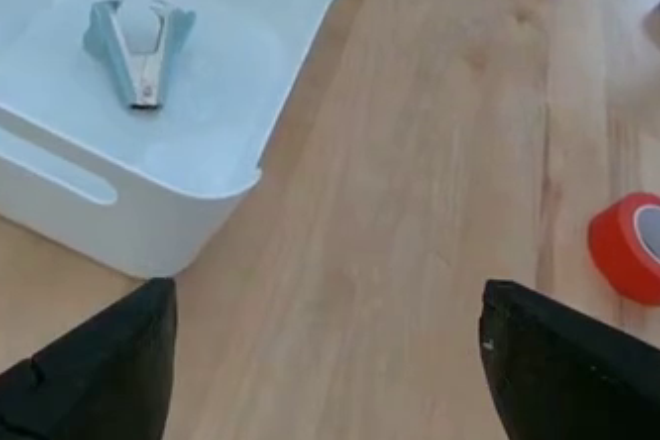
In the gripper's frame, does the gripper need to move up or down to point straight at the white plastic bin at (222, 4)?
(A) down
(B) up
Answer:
(B) up
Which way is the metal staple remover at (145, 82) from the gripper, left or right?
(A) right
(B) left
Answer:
(B) left
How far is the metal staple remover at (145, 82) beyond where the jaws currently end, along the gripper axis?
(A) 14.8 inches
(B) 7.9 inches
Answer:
(B) 7.9 inches
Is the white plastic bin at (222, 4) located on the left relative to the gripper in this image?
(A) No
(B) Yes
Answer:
(B) Yes
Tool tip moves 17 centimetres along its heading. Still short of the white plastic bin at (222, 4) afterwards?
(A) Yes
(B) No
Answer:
(A) Yes
